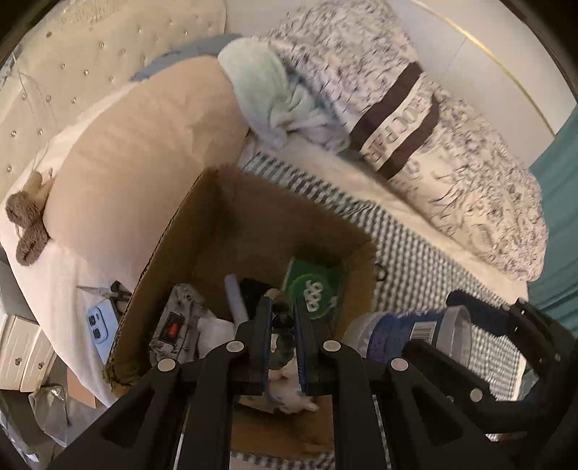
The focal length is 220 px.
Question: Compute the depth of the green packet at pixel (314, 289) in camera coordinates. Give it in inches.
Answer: About 11.1 inches

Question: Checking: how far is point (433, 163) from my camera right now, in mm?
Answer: About 372 millimeters

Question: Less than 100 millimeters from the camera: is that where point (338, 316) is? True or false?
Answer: False

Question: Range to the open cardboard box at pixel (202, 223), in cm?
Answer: About 28.4 centimeters

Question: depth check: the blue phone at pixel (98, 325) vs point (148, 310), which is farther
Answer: The blue phone at pixel (98, 325)

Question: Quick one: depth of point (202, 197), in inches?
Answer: About 9.9 inches

